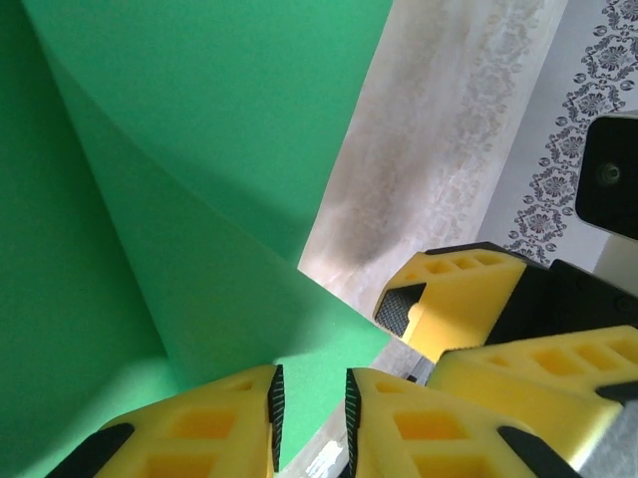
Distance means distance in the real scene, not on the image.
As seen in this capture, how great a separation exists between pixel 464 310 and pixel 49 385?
13.4 centimetres

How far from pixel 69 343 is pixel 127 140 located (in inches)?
1.53

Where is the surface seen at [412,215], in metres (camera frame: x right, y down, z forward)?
(0.060, -0.016, 0.236)

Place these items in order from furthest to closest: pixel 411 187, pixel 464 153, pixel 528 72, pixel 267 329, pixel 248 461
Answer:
pixel 528 72 → pixel 464 153 → pixel 411 187 → pixel 267 329 → pixel 248 461

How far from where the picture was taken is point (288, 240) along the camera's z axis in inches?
4.90

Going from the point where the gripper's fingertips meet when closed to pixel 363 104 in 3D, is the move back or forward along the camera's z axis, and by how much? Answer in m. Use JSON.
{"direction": "forward", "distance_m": 0.039}

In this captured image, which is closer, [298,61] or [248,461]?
[248,461]

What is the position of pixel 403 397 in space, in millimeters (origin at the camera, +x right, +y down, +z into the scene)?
(17, 30, 74)

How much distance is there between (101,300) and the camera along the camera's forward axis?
0.074 metres

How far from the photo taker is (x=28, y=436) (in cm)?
7.2

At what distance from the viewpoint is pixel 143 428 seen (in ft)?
0.208

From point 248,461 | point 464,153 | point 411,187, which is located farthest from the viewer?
point 464,153

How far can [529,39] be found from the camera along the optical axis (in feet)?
1.143

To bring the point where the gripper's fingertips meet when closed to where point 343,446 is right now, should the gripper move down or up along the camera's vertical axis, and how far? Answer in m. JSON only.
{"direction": "down", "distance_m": 0.136}

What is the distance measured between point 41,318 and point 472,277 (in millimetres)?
134

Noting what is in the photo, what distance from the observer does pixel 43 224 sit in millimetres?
61

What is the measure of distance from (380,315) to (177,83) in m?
0.103

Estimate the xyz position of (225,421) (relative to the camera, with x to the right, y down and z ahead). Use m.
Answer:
(-0.016, 0.032, 0.070)

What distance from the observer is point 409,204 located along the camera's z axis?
22.3 cm

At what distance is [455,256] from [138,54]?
0.450 feet

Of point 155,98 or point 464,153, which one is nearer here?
point 155,98

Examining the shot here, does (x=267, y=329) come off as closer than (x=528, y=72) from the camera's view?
Yes

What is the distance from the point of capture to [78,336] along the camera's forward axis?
0.073m

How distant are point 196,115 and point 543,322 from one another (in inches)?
6.28

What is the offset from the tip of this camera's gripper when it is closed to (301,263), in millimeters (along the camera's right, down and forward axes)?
(-5, -27, 45)

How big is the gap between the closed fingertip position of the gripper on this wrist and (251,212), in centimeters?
4.6

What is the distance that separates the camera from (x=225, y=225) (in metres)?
0.079
